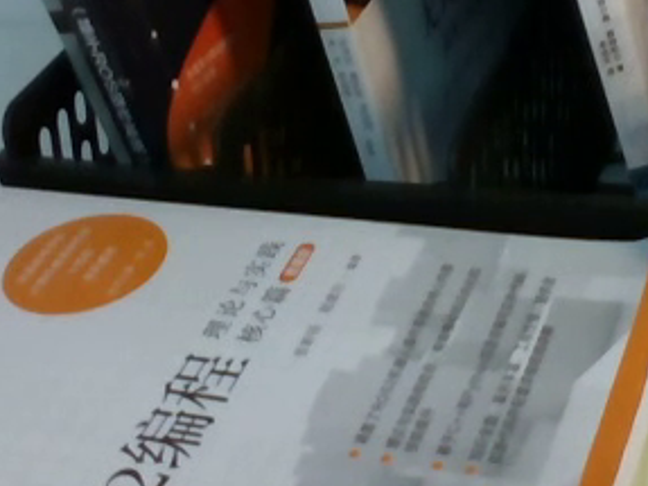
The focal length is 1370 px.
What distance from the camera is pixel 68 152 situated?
0.515 metres

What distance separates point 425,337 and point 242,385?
51mm

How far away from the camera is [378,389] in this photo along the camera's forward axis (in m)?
0.358

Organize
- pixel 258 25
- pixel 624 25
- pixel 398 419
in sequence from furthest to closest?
1. pixel 258 25
2. pixel 624 25
3. pixel 398 419

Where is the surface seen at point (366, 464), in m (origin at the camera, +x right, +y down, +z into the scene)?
(0.011, 0.055, 0.336)

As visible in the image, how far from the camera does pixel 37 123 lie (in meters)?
0.497

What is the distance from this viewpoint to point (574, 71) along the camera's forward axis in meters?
0.528

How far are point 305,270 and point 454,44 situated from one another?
0.526 feet

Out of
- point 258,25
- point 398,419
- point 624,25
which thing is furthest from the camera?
point 258,25

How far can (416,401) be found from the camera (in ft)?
1.156

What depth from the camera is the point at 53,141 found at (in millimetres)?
505

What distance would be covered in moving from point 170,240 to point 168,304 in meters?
0.031

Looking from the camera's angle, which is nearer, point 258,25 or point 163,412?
point 163,412

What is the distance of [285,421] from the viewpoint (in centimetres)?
35.4

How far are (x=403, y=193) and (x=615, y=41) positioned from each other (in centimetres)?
8.6

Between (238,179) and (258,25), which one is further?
(258,25)

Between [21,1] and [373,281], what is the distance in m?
0.415

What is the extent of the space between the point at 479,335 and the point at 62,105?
0.210 meters

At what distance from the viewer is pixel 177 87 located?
49.3 cm

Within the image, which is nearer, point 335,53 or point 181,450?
point 181,450

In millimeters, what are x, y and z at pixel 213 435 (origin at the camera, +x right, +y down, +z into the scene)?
(-29, 50, 353)

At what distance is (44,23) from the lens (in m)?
0.722

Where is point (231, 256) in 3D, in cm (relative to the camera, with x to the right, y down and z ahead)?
(-2.8, 0.4, 41.5)
